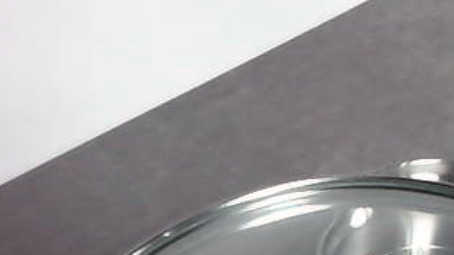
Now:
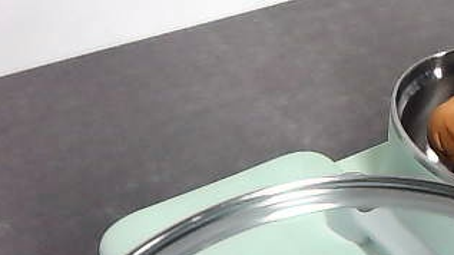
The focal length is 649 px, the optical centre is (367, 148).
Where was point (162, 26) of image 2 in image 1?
[40, 154]
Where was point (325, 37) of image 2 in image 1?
[228, 133]
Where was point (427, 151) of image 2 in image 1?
out of view
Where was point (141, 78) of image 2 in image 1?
[24, 225]
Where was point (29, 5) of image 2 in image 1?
out of view
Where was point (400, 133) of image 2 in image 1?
out of view
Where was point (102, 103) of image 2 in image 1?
out of view
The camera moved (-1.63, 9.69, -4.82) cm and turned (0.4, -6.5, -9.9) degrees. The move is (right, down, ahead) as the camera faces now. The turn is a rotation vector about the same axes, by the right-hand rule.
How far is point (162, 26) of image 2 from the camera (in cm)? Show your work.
In image 1: (40, 154)
Lens distortion: small
Without the rotation = (40, 154) rotated by (-0.4, 6.5, 9.9) degrees = (131, 111)
Parallax in y = 111 - 26 = 85 px
Pixels from centre = 111 - 148 = -37 px
Depth = (focal length * move down - pixels from centre * move ahead) / parallax = (649 * 9.69 - (-37) * (-4.82)) / 85 = (6288.81 - 178.34) / 85 = 6110.47 / 85 = 71.9 cm
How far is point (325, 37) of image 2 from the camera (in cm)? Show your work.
In image 1: (228, 133)
Lens distortion: small
Without the rotation = (228, 133) rotated by (-0.4, 6.5, 9.9) degrees = (307, 121)
Parallax in y = 121 - 37 = 84 px
Pixels from centre = 121 - 148 = -27 px
Depth = (focal length * move down - pixels from centre * move ahead) / parallax = (649 * 9.69 - (-27) * (-4.82)) / 84 = (6288.81 - 130.14) / 84 = 6158.67 / 84 = 73.3 cm
